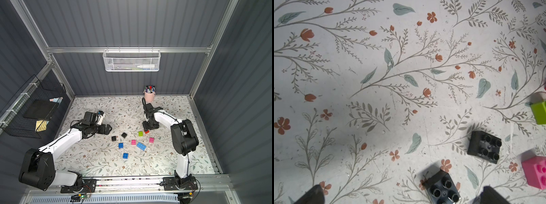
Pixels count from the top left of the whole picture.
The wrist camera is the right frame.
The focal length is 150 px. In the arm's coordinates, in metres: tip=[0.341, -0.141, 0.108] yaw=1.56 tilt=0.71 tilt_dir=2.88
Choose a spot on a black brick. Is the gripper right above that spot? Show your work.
Black brick: pixel (443, 191)
Where the gripper would land: (390, 169)
Error right in the picture ≈ 0.059 m
Error up in the picture ≈ -0.022 m
Picture right, in the arm's axes = (cos(yaw), sin(yaw)) = (cos(1.56), sin(1.56)) = (0.011, 1.000)
Picture up, in the arm's axes = (-sin(yaw), cos(yaw)) = (-1.000, 0.011)
Move = error right * picture right + error up * picture up = 0.059 * (0.011, 1.000) + (-0.022) * (-1.000, 0.011) = (0.023, 0.059) m
Target = tip + move = (0.341, -0.141) + (0.023, 0.059) = (0.364, -0.082) m
Length of the move = sqrt(0.023^2 + 0.059^2) = 0.063 m
Lined up (within 0.02 m)? 0.063 >= 0.02, so no
